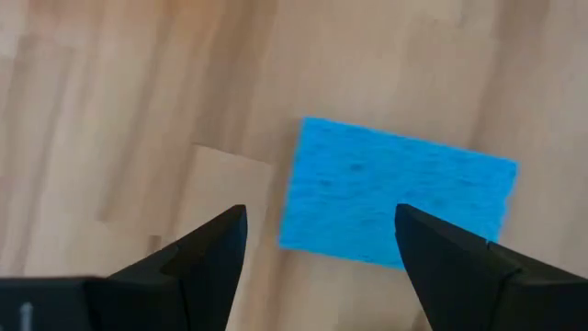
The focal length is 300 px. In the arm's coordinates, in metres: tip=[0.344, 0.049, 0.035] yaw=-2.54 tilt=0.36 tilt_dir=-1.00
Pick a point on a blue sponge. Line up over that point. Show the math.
Blue sponge: at (366, 169)
Spot straight below the gripper: (317, 209)
Gap right in the image ≈ 0.022 m
Gap up in the image ≈ 0.019 m
Image right, in the arm's axes = (cos(yaw), sin(yaw)) = (cos(-2.54), sin(-2.54)) = (-0.824, -0.566)
Image up, in the arm's axes = (-sin(yaw), cos(yaw)) = (0.566, -0.824)
Move = gap right × image right + gap up × image up = 0.022 × (-0.824, -0.566) + 0.019 × (0.566, -0.824) = (-0.007, -0.028) m
Target = tip + move = (0.344, 0.049) + (-0.007, -0.028) = (0.337, 0.021) m
Distance to move = √((-0.007)² + (-0.028)²) = 0.029 m
Lined up before the move (within 0.02 m)? 0.029 ≥ 0.02, so no
